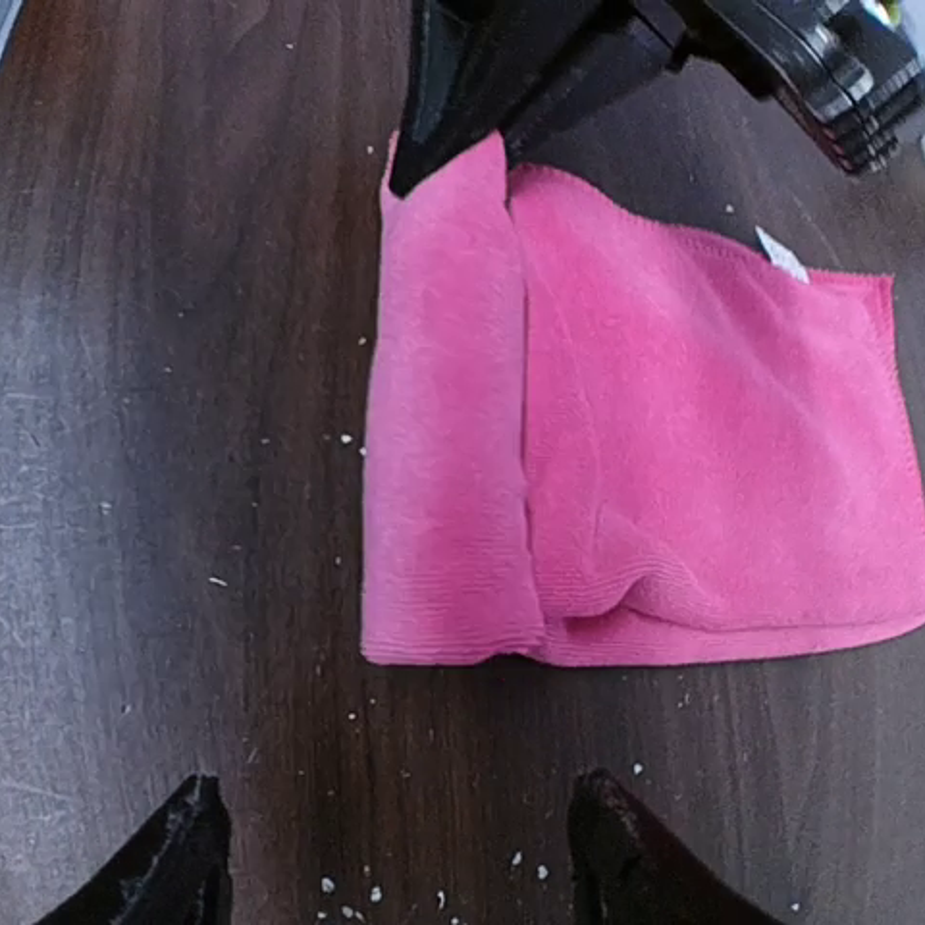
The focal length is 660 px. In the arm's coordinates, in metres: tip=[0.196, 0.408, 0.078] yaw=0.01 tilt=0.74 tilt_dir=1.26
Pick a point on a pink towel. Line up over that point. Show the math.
Pink towel: pixel (644, 457)
Spot straight below the gripper: (329, 749)
Error right in the image ≈ 0.088 m
Error up in the image ≈ 0.076 m
Image right, in the arm's axes = (cos(yaw), sin(yaw)) = (cos(0.01), sin(0.01)) = (1.000, 0.010)
Image up, in the arm's axes = (-sin(yaw), cos(yaw)) = (-0.010, 1.000)
Move = error right × image right + error up × image up = 0.088 × (1.000, 0.010) + 0.076 × (-0.010, 1.000) = (0.087, 0.077) m
Target = tip + move = (0.196, 0.408) + (0.087, 0.077) = (0.283, 0.485) m
Distance to move = √(0.087² + 0.077²) = 0.116 m
Lined up before the move (within 0.02 m)? 0.116 ≥ 0.02, so no
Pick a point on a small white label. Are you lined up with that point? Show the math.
Small white label: pixel (781, 259)
Spot straight below the gripper: (329, 749)
Error right in the image ≈ 0.185 m
Error up in the image ≈ 0.170 m
Image right, in the arm's axes = (cos(yaw), sin(yaw)) = (cos(0.01), sin(0.01)) = (1.000, 0.010)
Image up, in the arm's axes = (-sin(yaw), cos(yaw)) = (-0.010, 1.000)
Move = error right × image right + error up × image up = 0.185 × (1.000, 0.010) + 0.170 × (-0.010, 1.000) = (0.183, 0.172) m
Target = tip + move = (0.196, 0.408) + (0.183, 0.172) = (0.379, 0.580) m
Distance to move = √(0.183² + 0.172²) = 0.251 m
Lined up (within 0.02 m)? 0.251 ≥ 0.02, so no
